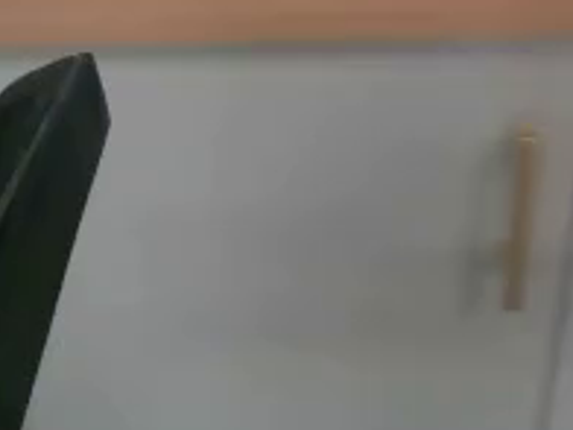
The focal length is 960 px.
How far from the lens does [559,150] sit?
19.06 inches

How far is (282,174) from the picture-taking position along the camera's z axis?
1.675ft

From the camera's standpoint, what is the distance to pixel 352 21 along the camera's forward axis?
0.409m

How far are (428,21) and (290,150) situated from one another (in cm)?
11.8

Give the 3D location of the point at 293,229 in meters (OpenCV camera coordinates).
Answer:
(0.005, 0.007, 0.547)

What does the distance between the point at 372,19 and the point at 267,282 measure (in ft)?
0.742

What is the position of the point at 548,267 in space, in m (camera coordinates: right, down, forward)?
(0.157, 0.031, 0.561)

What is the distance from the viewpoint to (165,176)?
1.689 ft

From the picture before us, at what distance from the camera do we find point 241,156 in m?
0.500

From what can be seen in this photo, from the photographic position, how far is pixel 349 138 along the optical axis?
0.485 meters

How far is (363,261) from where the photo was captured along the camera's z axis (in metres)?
0.569

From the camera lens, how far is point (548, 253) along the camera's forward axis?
551 mm

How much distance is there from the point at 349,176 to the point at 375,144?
1.11 inches

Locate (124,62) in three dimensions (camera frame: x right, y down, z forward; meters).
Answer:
(-0.076, -0.073, 0.454)

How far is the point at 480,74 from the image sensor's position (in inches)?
17.53
